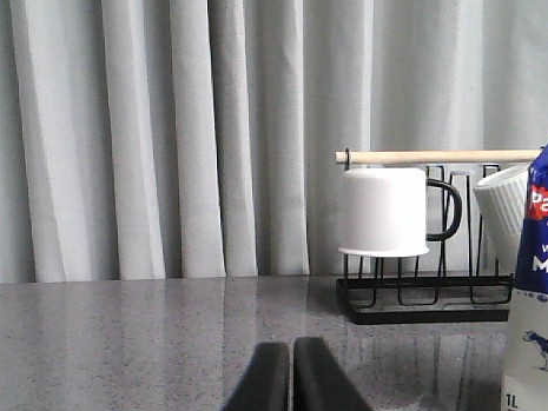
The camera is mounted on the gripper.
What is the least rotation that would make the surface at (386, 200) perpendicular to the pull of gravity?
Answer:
87°
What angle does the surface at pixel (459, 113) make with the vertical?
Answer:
2°
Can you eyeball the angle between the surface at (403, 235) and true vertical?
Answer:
7°
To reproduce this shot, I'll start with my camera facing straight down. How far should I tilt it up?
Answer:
82°
